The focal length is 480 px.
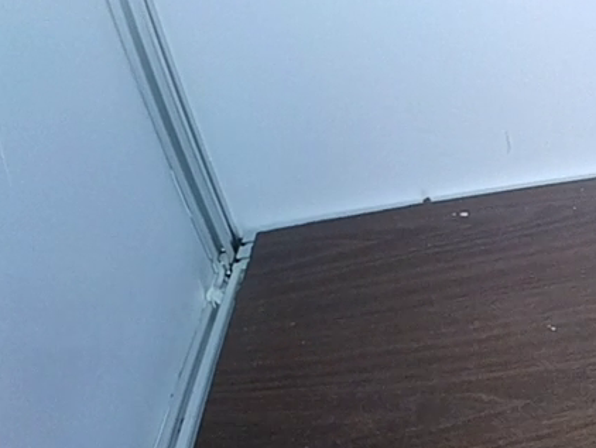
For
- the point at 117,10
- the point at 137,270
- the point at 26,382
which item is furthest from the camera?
the point at 117,10

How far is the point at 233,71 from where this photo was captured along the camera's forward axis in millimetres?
432

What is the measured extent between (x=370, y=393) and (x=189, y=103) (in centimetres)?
32.3

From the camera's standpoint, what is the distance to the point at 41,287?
0.833ft

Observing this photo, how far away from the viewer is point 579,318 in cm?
26.8

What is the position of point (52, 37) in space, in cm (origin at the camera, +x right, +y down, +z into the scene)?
(-17.9, -13.7, 30.0)

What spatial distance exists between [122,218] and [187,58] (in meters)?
0.172

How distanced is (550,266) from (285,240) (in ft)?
0.787

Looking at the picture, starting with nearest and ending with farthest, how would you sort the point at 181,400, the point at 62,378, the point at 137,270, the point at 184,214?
1. the point at 62,378
2. the point at 181,400
3. the point at 137,270
4. the point at 184,214

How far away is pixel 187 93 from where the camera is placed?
1.470ft

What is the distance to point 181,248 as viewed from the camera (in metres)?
0.436

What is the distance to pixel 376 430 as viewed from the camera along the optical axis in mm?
247

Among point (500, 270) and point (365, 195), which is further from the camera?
point (365, 195)

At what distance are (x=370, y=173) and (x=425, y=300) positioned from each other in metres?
0.176

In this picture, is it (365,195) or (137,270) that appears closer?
(137,270)

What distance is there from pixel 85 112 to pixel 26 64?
6.7 centimetres

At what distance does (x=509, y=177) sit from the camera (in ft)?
1.458

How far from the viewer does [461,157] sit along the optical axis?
445mm

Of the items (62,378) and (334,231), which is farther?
(334,231)

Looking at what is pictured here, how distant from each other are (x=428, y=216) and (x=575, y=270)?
0.489 feet

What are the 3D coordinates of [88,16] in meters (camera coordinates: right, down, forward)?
(-0.175, -0.174, 0.347)

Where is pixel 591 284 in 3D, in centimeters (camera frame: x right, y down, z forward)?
(20.6, 4.0, 28.9)

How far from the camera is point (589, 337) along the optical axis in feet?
0.827
